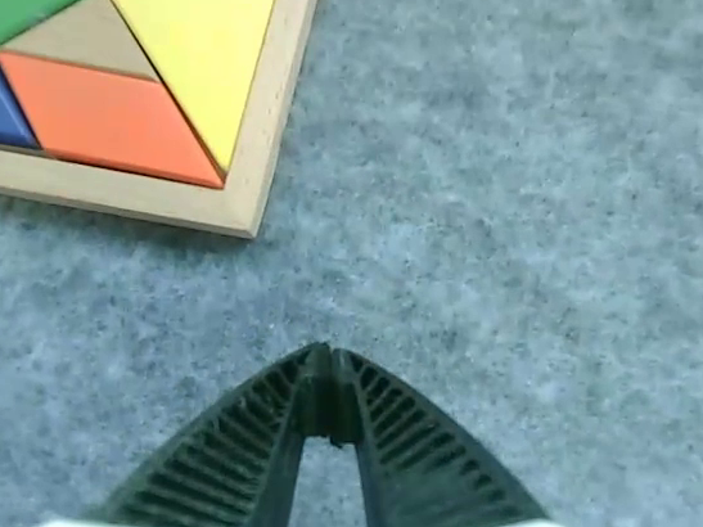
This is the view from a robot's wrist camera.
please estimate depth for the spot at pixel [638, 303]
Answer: Approx. 14.3 centimeters
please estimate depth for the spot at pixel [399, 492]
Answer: Approx. 8.5 centimeters
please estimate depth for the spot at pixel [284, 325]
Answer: Approx. 14.6 centimeters
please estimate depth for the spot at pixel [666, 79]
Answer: Approx. 15.5 centimeters
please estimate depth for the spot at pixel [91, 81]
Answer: Approx. 15.5 centimeters
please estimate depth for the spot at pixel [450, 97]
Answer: Approx. 15.8 centimeters
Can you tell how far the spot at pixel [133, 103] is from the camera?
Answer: Approx. 15.3 centimeters
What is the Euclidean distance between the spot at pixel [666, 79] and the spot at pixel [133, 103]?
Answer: Approx. 14.3 centimeters
